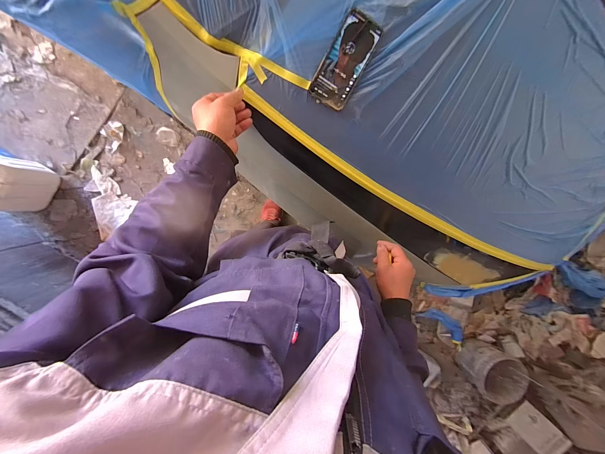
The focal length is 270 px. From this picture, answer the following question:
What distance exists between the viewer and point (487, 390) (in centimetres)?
145.0

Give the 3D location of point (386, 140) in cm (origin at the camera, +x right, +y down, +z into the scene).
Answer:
(18.0, -18.4, 56.8)

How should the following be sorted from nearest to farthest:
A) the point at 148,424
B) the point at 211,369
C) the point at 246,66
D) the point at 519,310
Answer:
the point at 148,424 < the point at 211,369 < the point at 246,66 < the point at 519,310

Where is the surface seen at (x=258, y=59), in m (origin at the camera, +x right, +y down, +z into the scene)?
(-0.080, -0.309, 0.492)

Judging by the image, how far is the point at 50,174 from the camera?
134.0 cm

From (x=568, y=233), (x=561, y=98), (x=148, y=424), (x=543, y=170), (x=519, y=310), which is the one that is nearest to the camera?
(x=148, y=424)

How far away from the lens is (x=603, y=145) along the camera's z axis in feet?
2.213

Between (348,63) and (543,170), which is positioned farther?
(543,170)

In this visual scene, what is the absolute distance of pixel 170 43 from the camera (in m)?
0.494

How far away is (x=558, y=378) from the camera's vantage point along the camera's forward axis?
1.454m

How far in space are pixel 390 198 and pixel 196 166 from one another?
0.424m

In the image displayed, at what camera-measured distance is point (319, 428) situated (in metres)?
0.157

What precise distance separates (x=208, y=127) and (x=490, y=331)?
74.53 inches

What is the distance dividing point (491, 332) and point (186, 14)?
6.577ft

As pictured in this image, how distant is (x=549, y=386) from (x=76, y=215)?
2.729m

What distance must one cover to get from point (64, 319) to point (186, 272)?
0.624 feet

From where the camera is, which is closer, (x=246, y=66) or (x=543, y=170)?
(x=246, y=66)

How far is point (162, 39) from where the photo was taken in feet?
1.617

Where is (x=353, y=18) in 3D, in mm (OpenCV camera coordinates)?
(92, -377, 481)

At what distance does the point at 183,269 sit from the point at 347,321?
24.5cm

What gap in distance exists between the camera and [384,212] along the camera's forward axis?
2.412 ft

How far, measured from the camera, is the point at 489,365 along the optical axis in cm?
138.5

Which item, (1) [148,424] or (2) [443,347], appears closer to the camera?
(1) [148,424]
